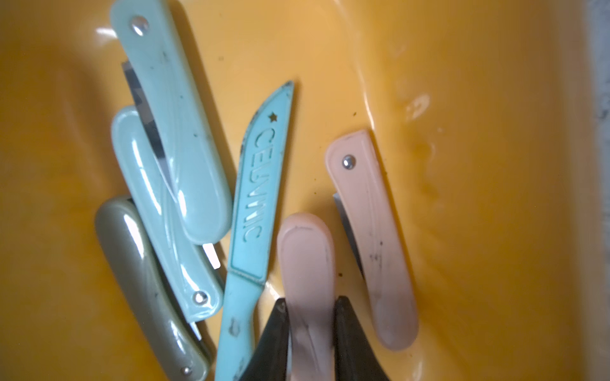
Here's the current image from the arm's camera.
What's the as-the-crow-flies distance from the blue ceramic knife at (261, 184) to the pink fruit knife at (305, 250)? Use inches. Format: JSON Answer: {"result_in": 1.4}
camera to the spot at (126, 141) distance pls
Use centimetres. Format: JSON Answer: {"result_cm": 9.1}
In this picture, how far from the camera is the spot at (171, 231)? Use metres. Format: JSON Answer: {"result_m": 0.098}
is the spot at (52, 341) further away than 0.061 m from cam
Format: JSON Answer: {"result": true}
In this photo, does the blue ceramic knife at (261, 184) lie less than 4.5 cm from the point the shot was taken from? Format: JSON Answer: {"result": false}
